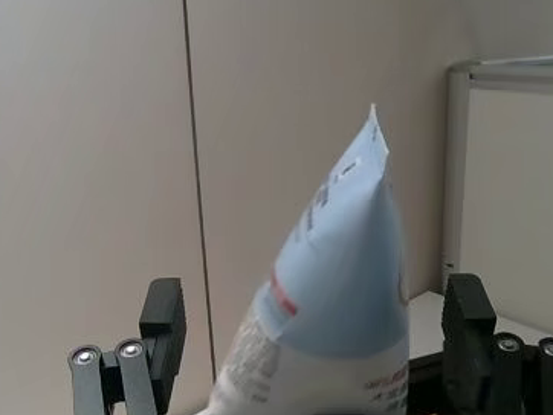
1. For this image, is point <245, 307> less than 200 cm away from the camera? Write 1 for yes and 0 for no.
1
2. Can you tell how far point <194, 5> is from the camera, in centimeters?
About 57.6 cm from the camera.
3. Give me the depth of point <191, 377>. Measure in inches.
Looks like 27.7 in.
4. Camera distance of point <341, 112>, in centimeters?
Close to 74.3 cm.
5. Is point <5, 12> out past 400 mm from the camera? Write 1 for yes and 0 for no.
1
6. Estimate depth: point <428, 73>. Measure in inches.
Estimated at 32.9 in.
